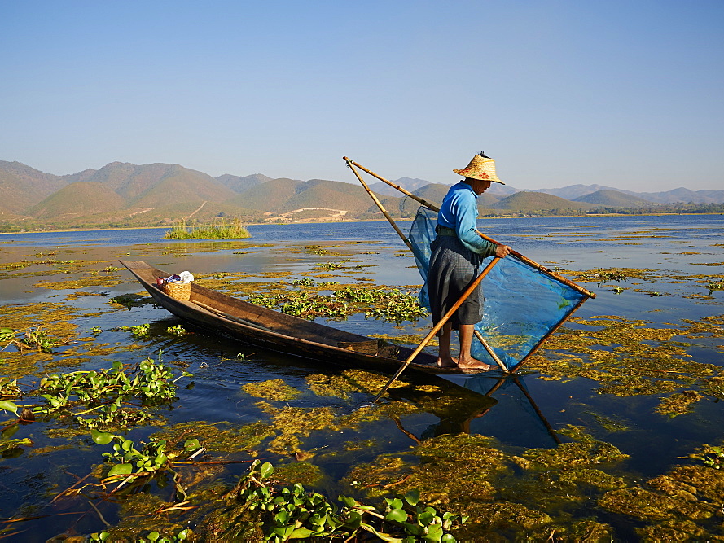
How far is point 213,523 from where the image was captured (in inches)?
121

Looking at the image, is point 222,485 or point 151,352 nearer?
point 222,485

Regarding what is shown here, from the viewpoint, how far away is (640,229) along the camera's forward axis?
170 feet

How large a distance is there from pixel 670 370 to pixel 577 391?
165 cm

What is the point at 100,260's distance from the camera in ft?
80.4

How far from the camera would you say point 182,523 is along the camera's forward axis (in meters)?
3.08

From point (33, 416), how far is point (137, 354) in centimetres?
242

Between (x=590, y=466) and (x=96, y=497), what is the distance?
13.3 feet

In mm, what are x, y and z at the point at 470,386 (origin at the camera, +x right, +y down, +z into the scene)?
(1397, 1486, 5737)

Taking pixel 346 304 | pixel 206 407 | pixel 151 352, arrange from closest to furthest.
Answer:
pixel 206 407, pixel 151 352, pixel 346 304

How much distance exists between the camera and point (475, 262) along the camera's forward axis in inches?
204

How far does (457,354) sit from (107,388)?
478 centimetres

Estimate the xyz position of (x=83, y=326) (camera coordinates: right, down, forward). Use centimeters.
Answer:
(-583, 116, 903)

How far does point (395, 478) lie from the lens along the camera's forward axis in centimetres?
367

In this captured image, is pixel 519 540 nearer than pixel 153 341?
Yes

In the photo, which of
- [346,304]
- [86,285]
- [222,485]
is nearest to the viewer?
[222,485]

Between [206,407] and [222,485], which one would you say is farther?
[206,407]

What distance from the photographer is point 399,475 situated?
3708mm

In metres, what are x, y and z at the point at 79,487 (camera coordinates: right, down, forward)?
(-2.31, 1.76, 3.53)

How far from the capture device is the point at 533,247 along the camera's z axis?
98.8 feet

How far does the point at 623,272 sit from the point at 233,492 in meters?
16.0

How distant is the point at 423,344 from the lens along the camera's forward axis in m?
4.95

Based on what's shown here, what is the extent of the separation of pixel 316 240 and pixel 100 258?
22.8 metres
